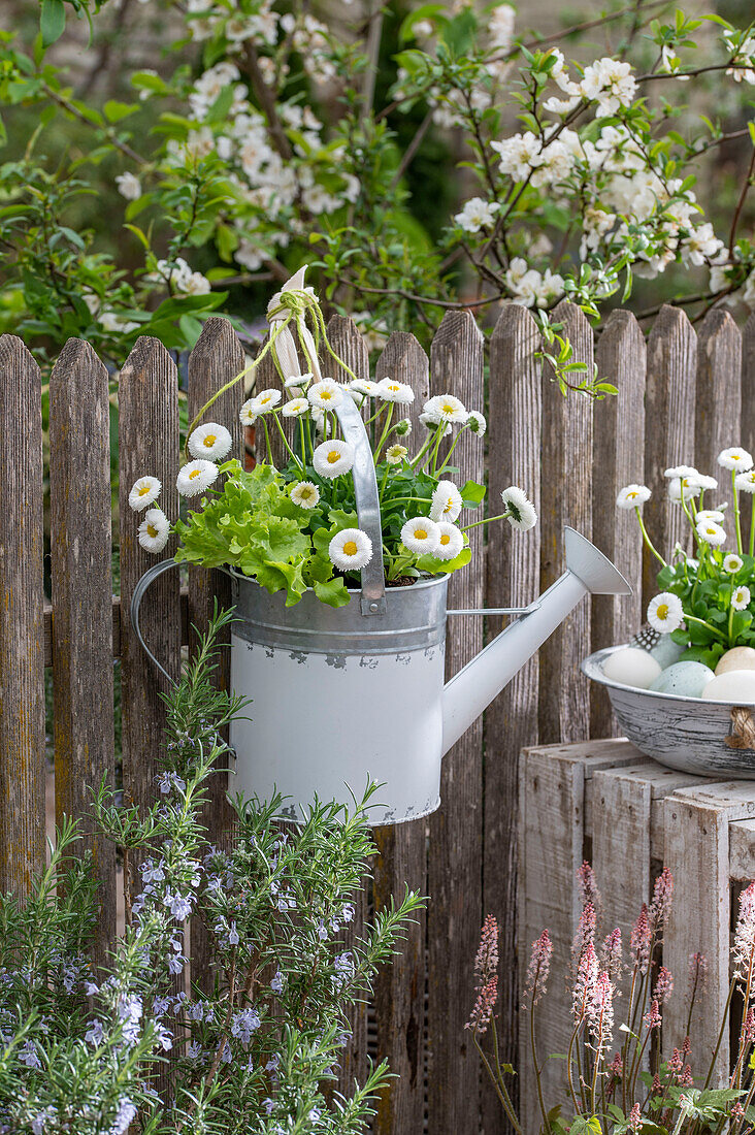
[request] Can you tell how far the watering can handle seen at 365,504 is from the camera, in m?
[reply] About 1.43 meters.
[request] From the watering can handle seen at 365,504, how far is the watering can spout seen at 527,635, in m?
[reply] About 0.31 meters.
[request] Give the depth of the white watering can seen at 372,671 relative to the camera. Measure in m.
[reply] About 1.48 meters.
[request] What's the z-distance of the twine bow seen at 283,338 from the camera, in m?
[reply] About 1.63 meters.
